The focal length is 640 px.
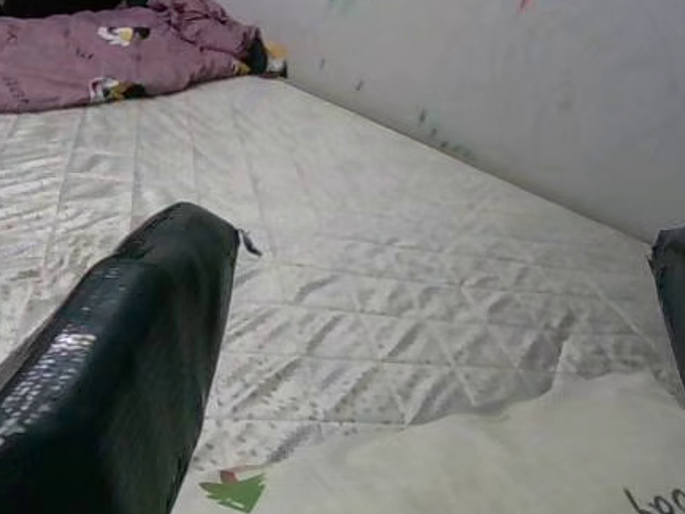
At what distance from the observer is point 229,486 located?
440 mm

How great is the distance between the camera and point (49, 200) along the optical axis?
2.996 feet

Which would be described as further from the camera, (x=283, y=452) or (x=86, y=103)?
(x=86, y=103)

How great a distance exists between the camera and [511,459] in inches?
18.21

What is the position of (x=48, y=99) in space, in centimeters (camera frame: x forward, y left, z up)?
(118.6, 52.5, 28.5)

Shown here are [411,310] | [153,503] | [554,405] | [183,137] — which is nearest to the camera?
[153,503]

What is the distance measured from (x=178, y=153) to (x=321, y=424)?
650 mm

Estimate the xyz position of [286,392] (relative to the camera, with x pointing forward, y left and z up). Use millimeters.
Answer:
(697, 57, -141)

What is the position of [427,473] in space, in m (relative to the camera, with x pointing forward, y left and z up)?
(0.445, -0.059, -0.146)

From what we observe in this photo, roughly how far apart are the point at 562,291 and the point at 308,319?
0.468 meters

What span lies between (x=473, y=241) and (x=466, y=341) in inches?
12.29

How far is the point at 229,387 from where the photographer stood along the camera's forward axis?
2.245ft

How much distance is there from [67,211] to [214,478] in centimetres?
56.8

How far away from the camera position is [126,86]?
1.308 m

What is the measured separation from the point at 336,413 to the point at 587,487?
30.1 cm

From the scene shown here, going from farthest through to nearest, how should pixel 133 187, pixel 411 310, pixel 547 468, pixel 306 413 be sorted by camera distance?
pixel 133 187 > pixel 411 310 > pixel 306 413 > pixel 547 468

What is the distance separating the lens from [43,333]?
66mm

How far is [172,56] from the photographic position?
1499 mm

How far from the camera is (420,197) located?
1.241 meters

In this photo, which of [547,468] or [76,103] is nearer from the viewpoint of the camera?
[547,468]

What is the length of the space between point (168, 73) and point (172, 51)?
145mm

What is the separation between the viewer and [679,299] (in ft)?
0.309
